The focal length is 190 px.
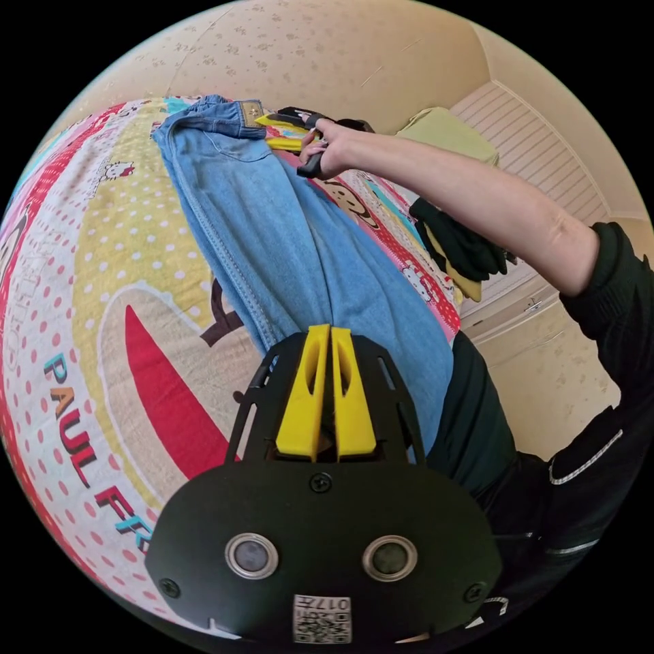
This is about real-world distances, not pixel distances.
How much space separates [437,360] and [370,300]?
0.521 feet

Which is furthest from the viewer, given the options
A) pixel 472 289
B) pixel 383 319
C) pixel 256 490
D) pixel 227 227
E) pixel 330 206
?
pixel 472 289

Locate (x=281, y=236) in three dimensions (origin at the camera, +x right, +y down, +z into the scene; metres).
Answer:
(-0.061, -0.120, 0.218)

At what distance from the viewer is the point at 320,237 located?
0.856ft

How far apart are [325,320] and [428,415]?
188mm

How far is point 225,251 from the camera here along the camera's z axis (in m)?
0.163

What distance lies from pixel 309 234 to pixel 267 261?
0.090 metres

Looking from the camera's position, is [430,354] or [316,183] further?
[316,183]

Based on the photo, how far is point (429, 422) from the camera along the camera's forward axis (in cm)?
22.3

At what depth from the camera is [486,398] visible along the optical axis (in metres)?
0.450

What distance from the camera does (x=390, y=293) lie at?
0.955ft

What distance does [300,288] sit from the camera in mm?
201

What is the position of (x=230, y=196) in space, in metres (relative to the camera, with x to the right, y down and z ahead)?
(-0.133, -0.182, 0.197)

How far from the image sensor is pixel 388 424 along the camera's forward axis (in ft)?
0.226

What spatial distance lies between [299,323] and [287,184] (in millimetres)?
281

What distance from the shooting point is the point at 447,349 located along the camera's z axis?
325 millimetres

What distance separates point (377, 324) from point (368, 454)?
7.51 inches

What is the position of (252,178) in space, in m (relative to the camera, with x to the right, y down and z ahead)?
(-0.129, -0.255, 0.241)

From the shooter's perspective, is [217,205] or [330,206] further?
[330,206]

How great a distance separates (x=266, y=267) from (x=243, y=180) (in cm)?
18.9

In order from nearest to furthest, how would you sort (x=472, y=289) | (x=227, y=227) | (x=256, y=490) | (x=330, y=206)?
1. (x=256, y=490)
2. (x=227, y=227)
3. (x=330, y=206)
4. (x=472, y=289)

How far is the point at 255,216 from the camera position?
21.0 centimetres
